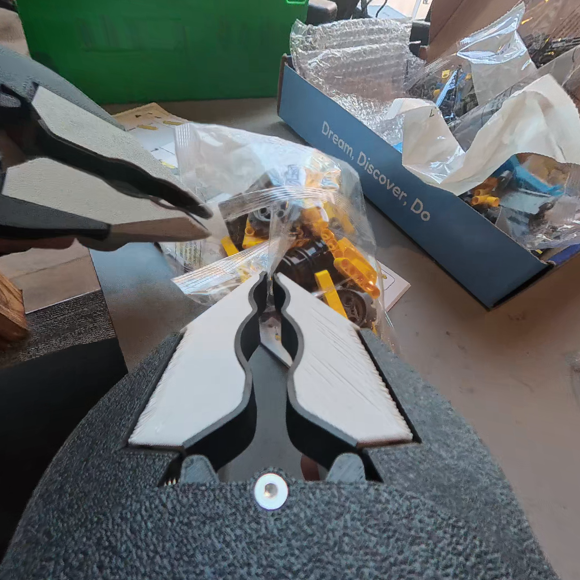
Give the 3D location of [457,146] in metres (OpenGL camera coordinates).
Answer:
(0.113, 0.096, -0.212)

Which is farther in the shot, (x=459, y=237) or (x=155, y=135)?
(x=155, y=135)

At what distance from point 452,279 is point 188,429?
255mm

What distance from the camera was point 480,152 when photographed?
0.175 m

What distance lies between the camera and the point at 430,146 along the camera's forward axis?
0.708ft

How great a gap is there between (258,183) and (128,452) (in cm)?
18.3

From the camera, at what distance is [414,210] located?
26.1 centimetres

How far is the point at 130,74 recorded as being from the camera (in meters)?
0.330

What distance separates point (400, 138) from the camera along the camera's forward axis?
0.371 meters

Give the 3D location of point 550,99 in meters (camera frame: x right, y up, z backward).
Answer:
(0.123, 0.090, -0.152)

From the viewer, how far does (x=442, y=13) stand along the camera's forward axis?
0.401 m

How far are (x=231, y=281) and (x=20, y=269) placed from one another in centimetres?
119.7

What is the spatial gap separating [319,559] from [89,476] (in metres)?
0.045

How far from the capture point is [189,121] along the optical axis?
12.75 inches

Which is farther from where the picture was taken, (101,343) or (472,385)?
(101,343)

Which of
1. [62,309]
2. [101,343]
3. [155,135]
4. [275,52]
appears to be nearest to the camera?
[155,135]

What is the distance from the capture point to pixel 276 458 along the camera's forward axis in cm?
15.8

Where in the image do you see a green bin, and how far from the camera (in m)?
(151,33), 0.308 m
